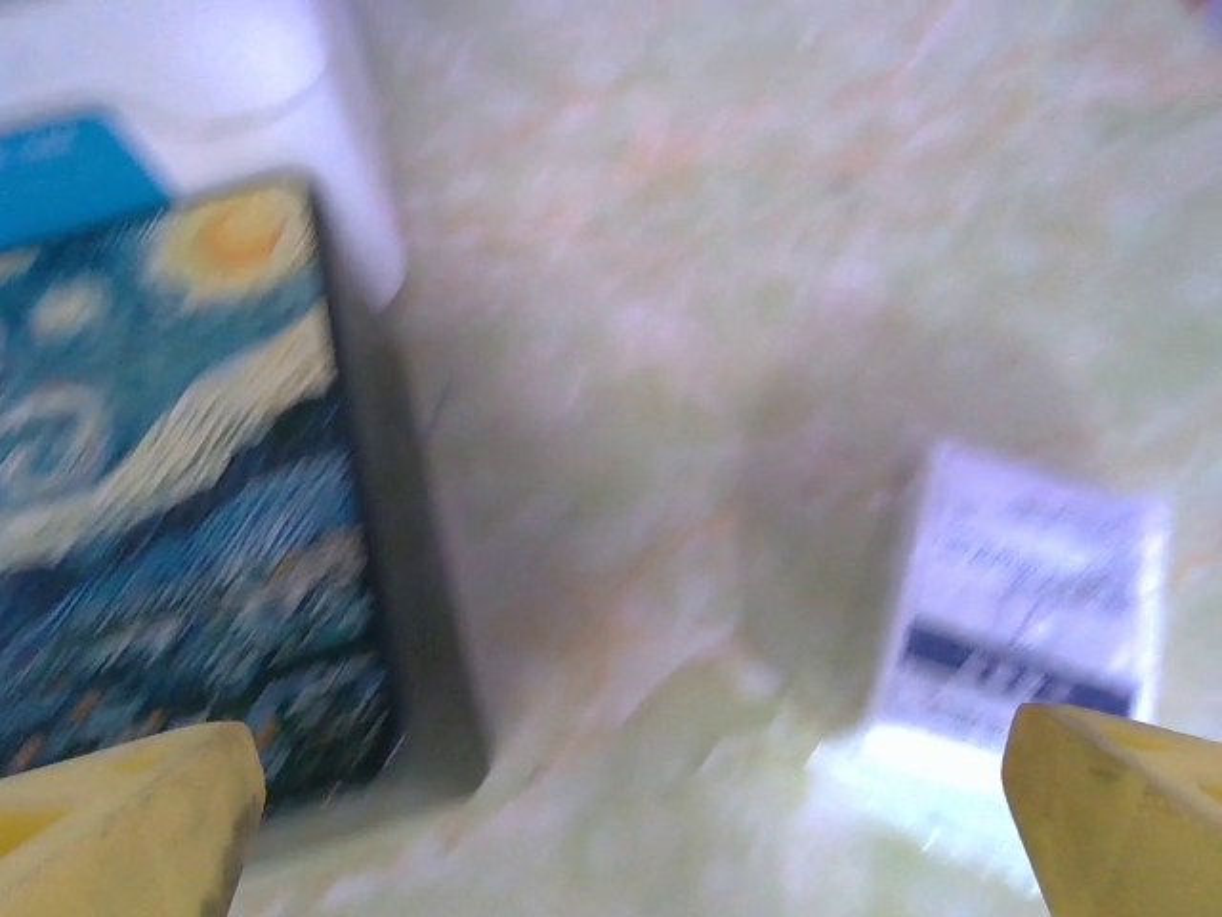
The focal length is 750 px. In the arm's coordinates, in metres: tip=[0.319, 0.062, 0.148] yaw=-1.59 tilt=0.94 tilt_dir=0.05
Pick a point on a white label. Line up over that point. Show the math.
White label: at (1032, 604)
Going straight down, the gripper lands at: (675, 814)
Offset right in the image ≈ 0.103 m
Offset up in the image ≈ 0.050 m
Image right, in the arm's axes = (cos(yaw), sin(yaw)) = (cos(-1.59), sin(-1.59)) = (-0.019, -1.000)
Image up, in the arm's axes = (-sin(yaw), cos(yaw)) = (1.000, -0.019)
Move = offset right · image right + offset up · image up = 0.103 · (-0.019, -1.000) + 0.050 · (1.000, -0.019) = (0.048, -0.104) m
New position = tip + move = (0.319, 0.062) + (0.048, -0.104) = (0.367, -0.042) m
Distance to move = √(0.048² + (-0.104)²) = 0.115 m
Already lined up (within 0.02 m)? 0.115 ≥ 0.02, so no
